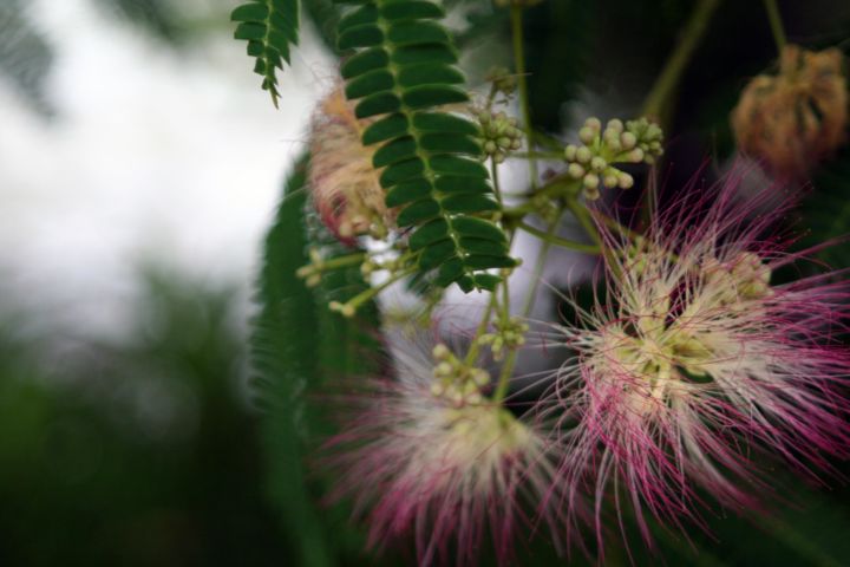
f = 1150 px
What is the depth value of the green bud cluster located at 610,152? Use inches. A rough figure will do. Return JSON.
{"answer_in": 7}
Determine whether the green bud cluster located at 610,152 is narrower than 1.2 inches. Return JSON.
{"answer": true}
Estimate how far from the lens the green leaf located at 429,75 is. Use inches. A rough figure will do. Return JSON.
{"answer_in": 6}
